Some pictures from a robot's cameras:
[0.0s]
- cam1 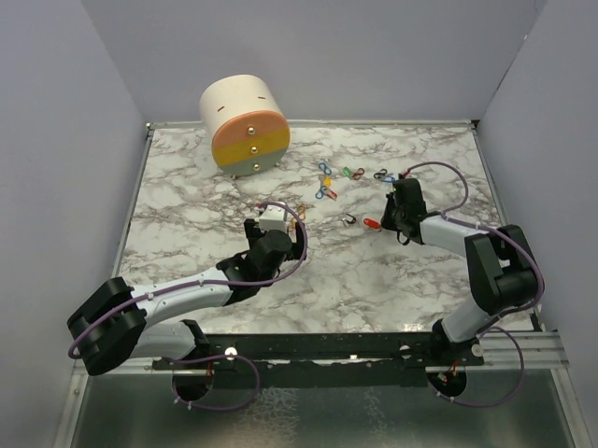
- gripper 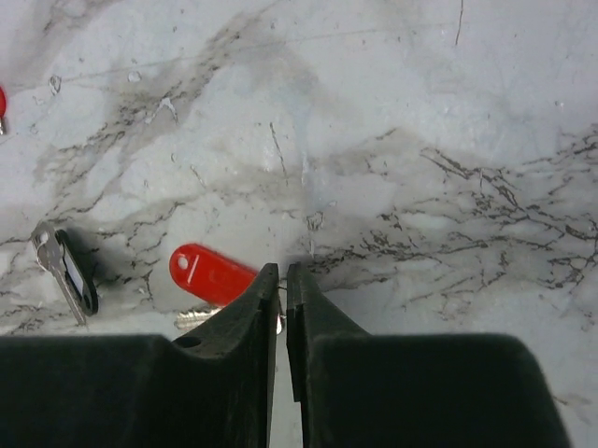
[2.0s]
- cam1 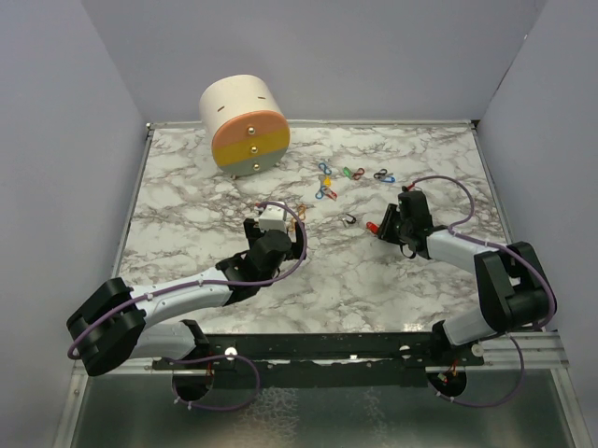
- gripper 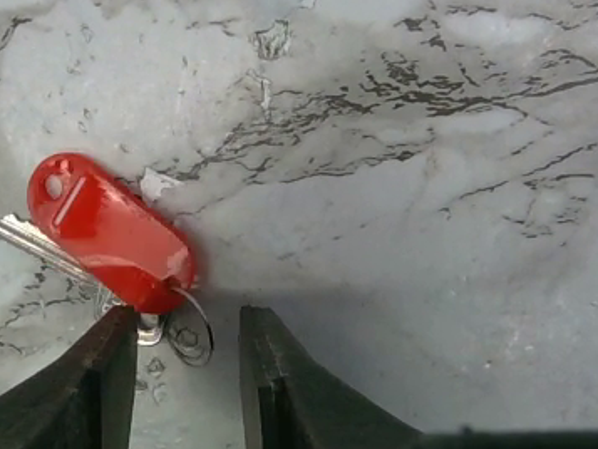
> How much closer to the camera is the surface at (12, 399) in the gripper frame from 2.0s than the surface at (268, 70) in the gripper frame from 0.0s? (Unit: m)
0.063 m
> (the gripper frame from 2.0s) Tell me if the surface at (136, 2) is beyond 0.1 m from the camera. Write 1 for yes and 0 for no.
1
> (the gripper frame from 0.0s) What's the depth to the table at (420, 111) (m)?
~0.141 m
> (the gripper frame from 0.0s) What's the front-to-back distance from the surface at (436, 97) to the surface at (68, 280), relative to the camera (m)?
~0.034 m
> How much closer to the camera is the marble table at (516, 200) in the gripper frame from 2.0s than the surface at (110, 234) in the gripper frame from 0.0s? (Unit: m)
0.036 m
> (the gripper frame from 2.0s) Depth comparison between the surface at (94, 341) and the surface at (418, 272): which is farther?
The surface at (418, 272)
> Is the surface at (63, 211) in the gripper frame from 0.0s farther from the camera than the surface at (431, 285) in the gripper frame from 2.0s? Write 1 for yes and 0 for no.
1
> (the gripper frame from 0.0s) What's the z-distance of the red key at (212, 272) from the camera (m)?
~0.164 m
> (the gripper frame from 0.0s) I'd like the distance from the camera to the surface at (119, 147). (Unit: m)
~0.168 m
